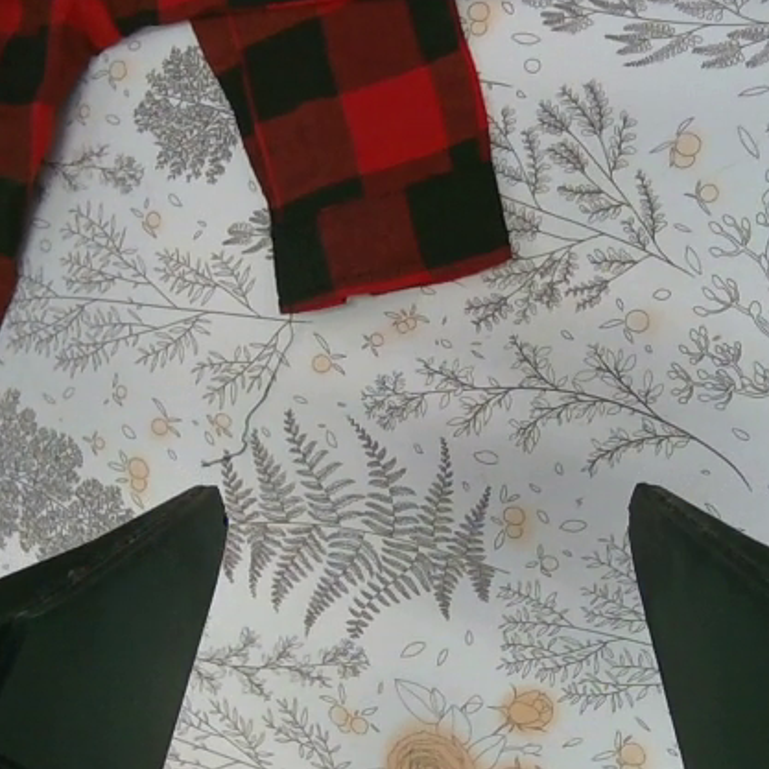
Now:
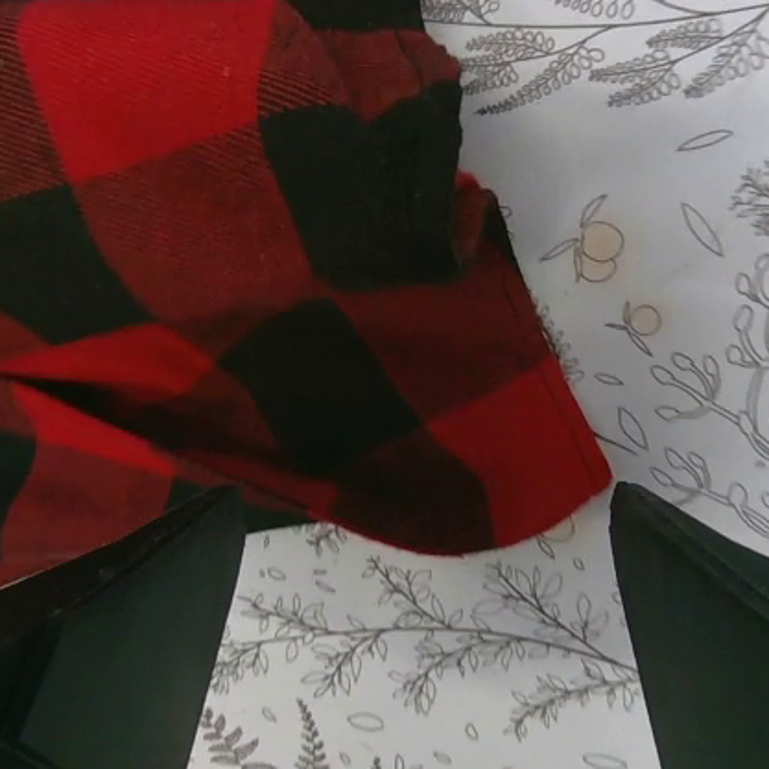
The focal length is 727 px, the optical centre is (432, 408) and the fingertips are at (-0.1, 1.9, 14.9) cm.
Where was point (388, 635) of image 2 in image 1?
[513, 392]
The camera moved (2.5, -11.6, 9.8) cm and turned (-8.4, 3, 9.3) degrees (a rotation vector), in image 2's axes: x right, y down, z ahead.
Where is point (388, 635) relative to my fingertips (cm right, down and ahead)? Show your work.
In image 1: (513, 392)
Lens distortion: small
Corrected for the turn = (513, 392) rotated by (8.4, -3, -9.3) degrees = (463, 275)
Disparity in y = 275 - 635 = -360 px
Pixels from centre = 275 - 408 = -133 px
Depth = (focal length · move down - pixels from centre · move ahead) / disparity = (727 · (-11.6) - (-133) · 9.8) / (-360) = (-8433.2 - (-1303.4)) / (-360) = -7129.8 / (-360) = 19.8 cm
Right of the camera = (x - centre x) · depth / focal length = (388 - 432) · 19.8 / 727 = -1.2 cm
Down from the camera = (y - centre y) · depth / focal length = (635 - 408) · 19.8 / 727 = 6.2 cm
Offset = (right, down, depth) - fingertips = (-1.2, 6.2, 19.8) - (-0.1, 1.9, 14.9) = (-1.1, 4.3, 4.9) cm
Between the fingers? no
